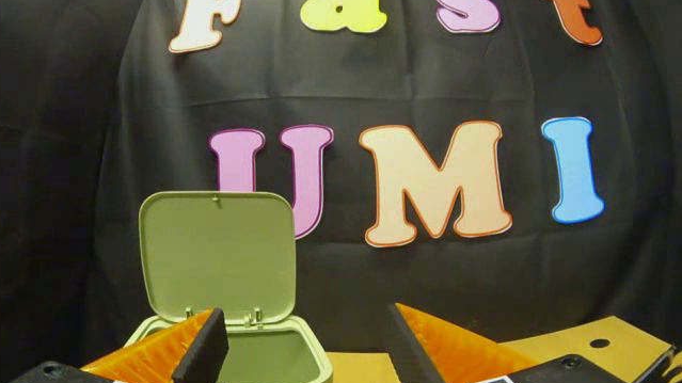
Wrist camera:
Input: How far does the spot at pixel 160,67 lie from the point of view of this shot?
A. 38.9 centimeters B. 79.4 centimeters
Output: B
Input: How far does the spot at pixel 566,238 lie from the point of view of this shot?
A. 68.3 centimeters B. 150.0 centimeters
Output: A
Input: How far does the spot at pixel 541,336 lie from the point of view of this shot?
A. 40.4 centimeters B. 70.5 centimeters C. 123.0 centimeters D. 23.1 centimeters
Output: B
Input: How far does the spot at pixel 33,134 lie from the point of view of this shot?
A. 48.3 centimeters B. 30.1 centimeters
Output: A
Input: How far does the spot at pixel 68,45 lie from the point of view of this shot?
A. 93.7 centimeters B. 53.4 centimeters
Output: B
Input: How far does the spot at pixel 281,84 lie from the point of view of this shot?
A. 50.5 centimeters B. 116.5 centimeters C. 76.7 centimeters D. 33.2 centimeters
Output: C
